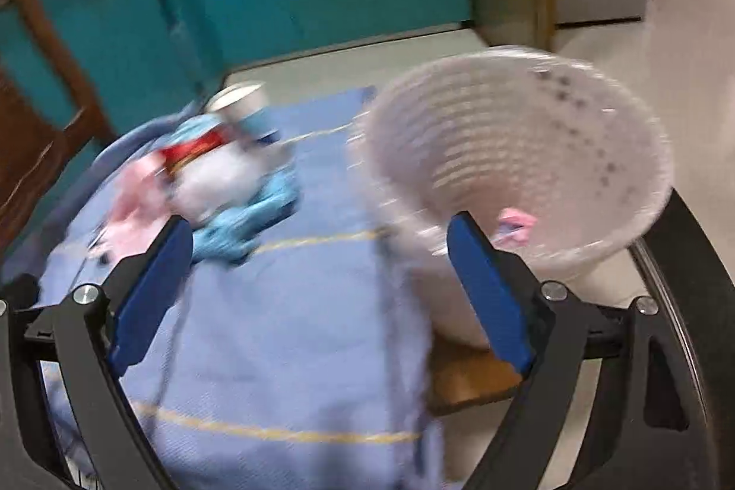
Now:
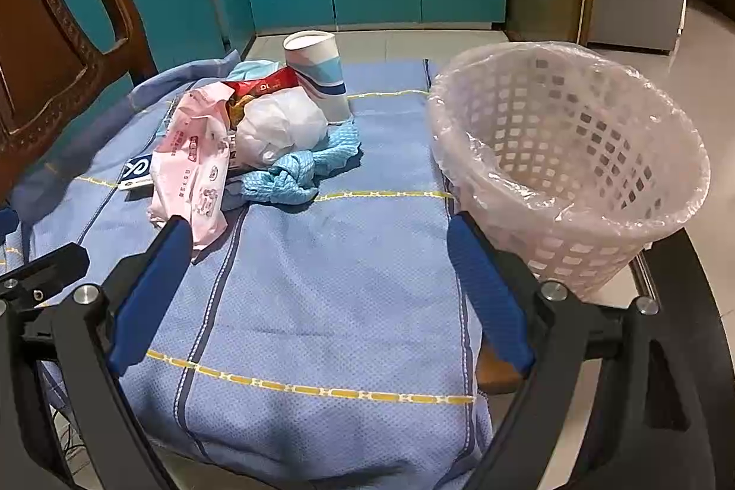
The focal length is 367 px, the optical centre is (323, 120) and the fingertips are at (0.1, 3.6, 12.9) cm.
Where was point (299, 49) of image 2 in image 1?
[226, 106]
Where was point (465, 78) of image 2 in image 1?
[394, 108]
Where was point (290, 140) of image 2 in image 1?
[225, 198]
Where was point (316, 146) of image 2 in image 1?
[251, 199]
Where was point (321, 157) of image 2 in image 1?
[254, 210]
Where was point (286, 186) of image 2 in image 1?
[224, 242]
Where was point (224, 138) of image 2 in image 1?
[165, 204]
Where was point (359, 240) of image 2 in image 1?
[292, 287]
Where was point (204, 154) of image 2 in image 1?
[150, 220]
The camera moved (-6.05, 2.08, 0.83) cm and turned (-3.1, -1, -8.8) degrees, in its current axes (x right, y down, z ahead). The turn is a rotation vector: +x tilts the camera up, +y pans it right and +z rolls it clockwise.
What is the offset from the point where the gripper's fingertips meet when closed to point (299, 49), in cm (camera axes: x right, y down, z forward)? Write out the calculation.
Same point in image 1: (226, 106)
Lens distortion: small
With the camera's turn undone = (226, 106) rotated by (3.1, 1, 8.8) degrees = (237, 72)
Shift in x = 237 - 299 = -62 px
Pixels from centre = 237 - 323 = -86 px
Depth = (focal length * move right - pixels from centre * move ahead) / shift = (367 * (-6.05) - (-86) * 0.83) / (-62) = (-2220.35 - (-71.38)) / (-62) = -2148.97 / (-62) = 34.7 cm
Right of the camera = (x - centre x) * depth / focal length = (299 - 323) * 34.7 / 367 = -2.3 cm
Down from the camera = (y - centre y) * depth / focal length = (49 - 120) * 34.7 / 367 = -6.7 cm
Offset = (right, down, depth) - fingertips = (-2.3, -6.7, 34.7) - (0.1, 3.6, 12.9) = (-2.4, -10.3, 21.8) cm
Would the fingertips close on that exact spot? no
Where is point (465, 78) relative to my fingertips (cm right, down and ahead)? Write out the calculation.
Same point in image 1: (394, 108)
Lens distortion: too large to triangulate
Estimated depth: about 33.3 cm
Right of the camera: about 13.7 cm
Down from the camera: about -4.1 cm
Offset = (right, down, depth) - fingertips = (13.7, -4.1, 33.3) - (0.1, 3.6, 12.9) = (13.6, -7.7, 20.4) cm
Would the fingertips close on that exact spot? no
